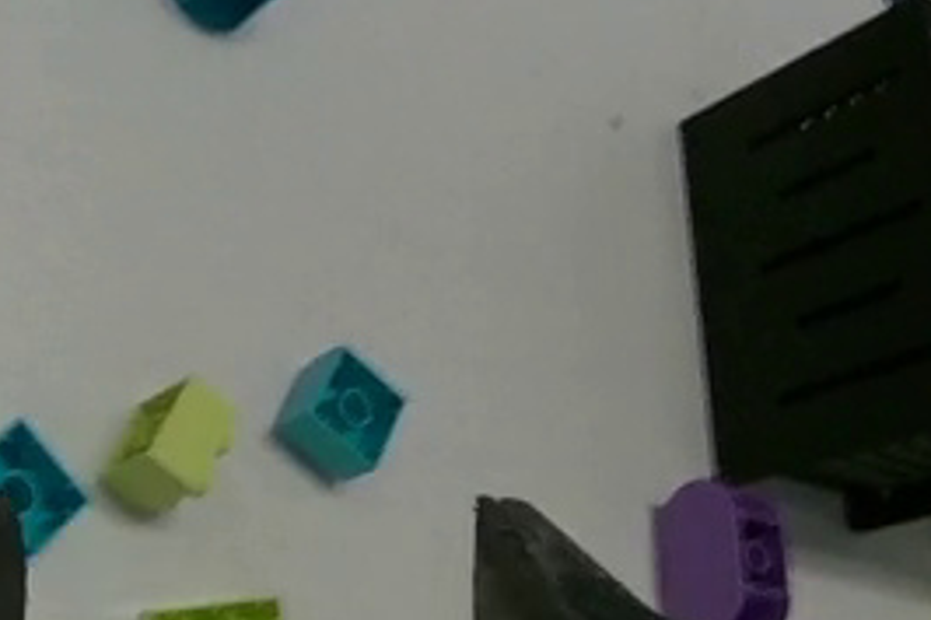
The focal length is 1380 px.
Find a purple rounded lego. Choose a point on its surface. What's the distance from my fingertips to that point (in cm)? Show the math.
Where the fingertips would meet: pixel (243, 525), depth ≈ 14.9 cm
Purple rounded lego: pixel (719, 534), depth ≈ 53.8 cm
Ahead = object depth − fingertip depth = 53.8 − 14.9 = 38.9 cm
Right of the fingertips ≈ 17.3 cm
Down from the fingertips ≈ 4.7 cm
Distance = √(ahead² + right² + down²) = √(38.9² + 17.3² + 4.7²) = 42.8 cm
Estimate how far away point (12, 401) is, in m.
0.410
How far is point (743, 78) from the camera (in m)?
0.712
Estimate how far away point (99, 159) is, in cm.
45.5
